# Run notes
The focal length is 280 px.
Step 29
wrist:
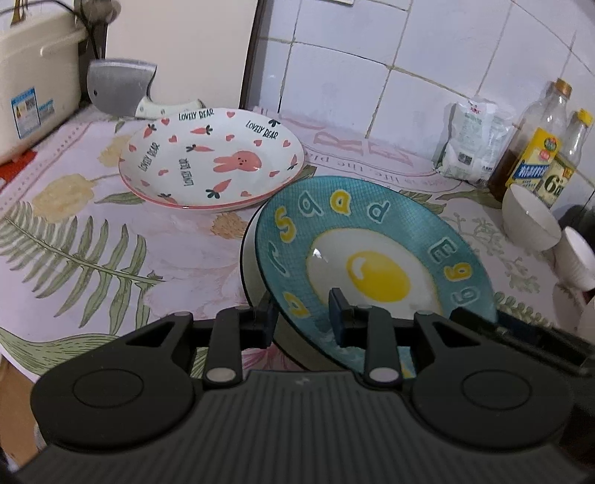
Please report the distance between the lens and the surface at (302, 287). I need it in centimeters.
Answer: I'd say 17.5cm.
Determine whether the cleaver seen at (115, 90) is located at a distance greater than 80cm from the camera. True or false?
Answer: False
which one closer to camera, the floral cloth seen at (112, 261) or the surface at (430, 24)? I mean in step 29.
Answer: The floral cloth seen at (112, 261).
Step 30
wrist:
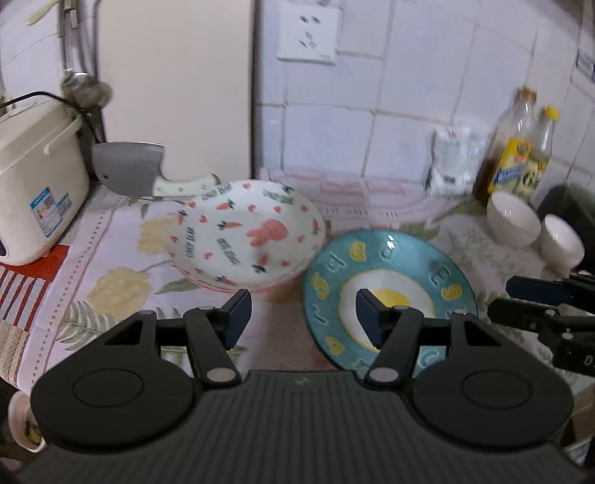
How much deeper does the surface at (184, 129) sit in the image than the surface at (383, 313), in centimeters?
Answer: Estimated 28.3cm.
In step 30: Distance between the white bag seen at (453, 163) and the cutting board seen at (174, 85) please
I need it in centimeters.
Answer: The distance is about 48.0cm.
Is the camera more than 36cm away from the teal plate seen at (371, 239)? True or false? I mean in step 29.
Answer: False
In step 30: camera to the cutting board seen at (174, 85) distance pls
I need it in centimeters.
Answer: I'd say 34.6cm.
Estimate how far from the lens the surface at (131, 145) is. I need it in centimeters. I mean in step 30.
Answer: The depth is 39.0cm.
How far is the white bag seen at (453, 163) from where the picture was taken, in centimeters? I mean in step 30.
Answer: About 43.6cm from the camera.
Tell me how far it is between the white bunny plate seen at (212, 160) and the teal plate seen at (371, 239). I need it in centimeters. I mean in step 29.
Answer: Straight line: 19.3cm.
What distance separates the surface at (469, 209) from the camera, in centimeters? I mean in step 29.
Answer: 35.2cm, roughly.
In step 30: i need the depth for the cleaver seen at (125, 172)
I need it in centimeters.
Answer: It's about 40.6cm away.
